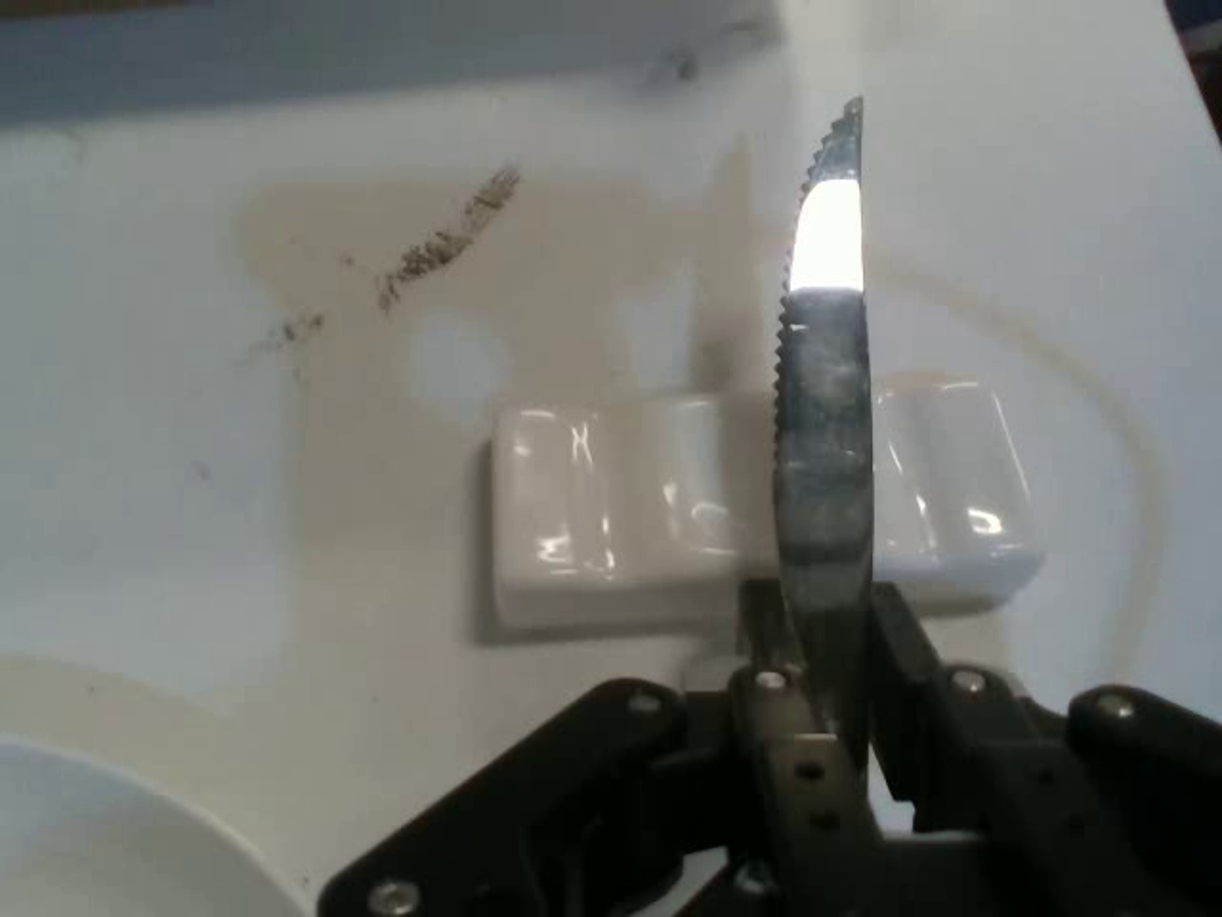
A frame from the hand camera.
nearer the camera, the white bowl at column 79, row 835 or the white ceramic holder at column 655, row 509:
the white bowl
